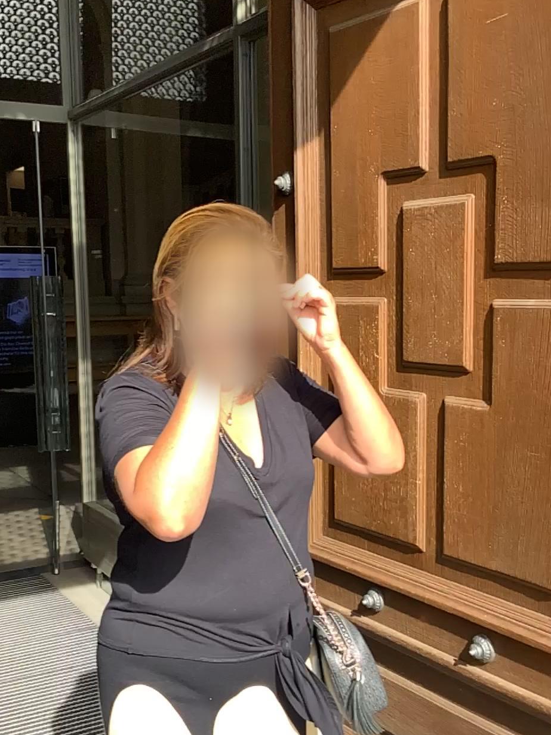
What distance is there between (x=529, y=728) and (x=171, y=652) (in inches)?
35.8

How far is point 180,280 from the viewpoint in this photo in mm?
1435

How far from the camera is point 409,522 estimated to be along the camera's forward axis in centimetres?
226

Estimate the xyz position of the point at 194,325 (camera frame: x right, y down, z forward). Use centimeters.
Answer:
(-12, -6, 136)

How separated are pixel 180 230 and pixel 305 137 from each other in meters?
1.10

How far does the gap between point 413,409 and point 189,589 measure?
89 centimetres

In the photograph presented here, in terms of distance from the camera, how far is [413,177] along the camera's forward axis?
217 centimetres

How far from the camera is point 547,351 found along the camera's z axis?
1.85 metres

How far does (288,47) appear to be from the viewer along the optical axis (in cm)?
253

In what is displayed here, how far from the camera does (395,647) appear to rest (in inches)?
91.2

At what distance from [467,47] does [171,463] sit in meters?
1.17

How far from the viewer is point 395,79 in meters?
2.18

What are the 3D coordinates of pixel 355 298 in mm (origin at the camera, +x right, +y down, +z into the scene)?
(198, -172, 2377)

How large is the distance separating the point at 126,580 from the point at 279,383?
1.36ft

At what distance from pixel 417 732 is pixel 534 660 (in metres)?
0.46

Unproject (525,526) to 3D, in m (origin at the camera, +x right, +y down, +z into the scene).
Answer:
(0.51, 0.33, 1.93)

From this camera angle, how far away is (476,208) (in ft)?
6.60

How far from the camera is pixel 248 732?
4.93 feet
